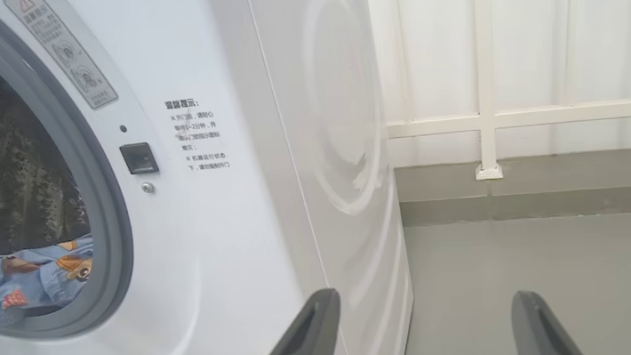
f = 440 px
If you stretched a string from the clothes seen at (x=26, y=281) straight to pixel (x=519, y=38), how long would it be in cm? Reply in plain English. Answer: I'd say 113.3 centimeters.
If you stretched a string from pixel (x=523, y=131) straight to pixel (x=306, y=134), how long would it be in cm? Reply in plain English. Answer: I'd say 102.3 centimeters.
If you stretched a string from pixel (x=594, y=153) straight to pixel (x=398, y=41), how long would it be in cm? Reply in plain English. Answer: I'd say 64.0 centimeters.
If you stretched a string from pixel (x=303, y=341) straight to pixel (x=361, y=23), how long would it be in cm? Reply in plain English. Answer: I'd say 59.6 centimeters.
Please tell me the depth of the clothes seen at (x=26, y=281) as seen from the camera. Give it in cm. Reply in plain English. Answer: Close to 46.5 centimeters.
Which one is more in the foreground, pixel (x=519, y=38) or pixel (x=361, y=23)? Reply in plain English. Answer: It looks like pixel (x=361, y=23) is nearer.
